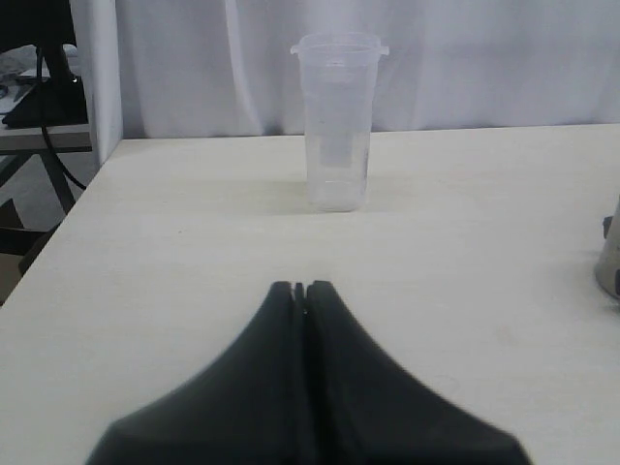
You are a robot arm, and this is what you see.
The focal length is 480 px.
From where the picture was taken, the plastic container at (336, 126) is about 46 cm away.
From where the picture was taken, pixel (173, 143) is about 67 cm away.
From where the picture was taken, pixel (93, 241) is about 48 cm away.
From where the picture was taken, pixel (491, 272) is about 42 cm away.
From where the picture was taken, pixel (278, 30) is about 60 cm away.
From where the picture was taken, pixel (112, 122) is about 64 cm away.
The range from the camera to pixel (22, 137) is 72 cm.
